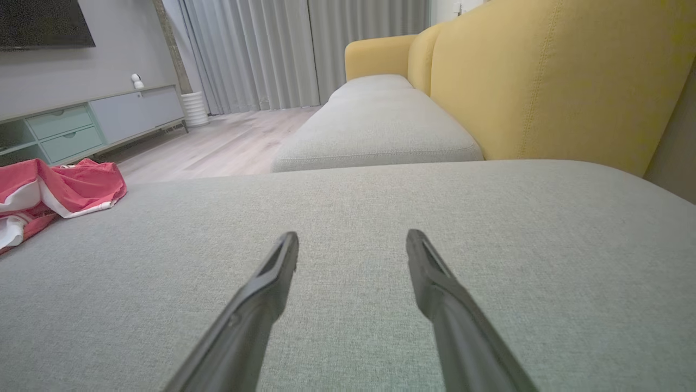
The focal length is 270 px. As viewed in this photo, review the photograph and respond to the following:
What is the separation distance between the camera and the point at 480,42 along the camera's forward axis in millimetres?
736

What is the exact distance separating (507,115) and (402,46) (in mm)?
2380

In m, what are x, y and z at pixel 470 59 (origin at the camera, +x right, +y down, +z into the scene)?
(0.379, -0.494, 0.822)

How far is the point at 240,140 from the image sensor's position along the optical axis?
2366 millimetres

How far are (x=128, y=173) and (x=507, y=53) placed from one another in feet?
7.634

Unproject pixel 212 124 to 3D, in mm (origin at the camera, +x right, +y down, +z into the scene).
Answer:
(-1636, -1119, 3211)

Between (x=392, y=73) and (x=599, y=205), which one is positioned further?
(x=392, y=73)

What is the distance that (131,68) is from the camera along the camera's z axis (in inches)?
101.15

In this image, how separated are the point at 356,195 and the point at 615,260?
0.267 m

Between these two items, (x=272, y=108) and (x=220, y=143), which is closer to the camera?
(x=220, y=143)

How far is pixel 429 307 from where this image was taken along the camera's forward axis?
8.4cm

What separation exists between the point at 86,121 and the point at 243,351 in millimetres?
2720

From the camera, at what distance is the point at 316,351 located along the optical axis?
0.605 feet

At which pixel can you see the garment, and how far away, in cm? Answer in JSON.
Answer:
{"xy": [48, 193], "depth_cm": 39.5}

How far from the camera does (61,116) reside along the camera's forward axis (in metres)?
1.711

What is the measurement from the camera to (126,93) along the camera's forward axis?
219.1cm

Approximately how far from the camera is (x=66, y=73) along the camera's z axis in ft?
6.498

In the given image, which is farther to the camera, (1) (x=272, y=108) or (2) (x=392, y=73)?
(1) (x=272, y=108)
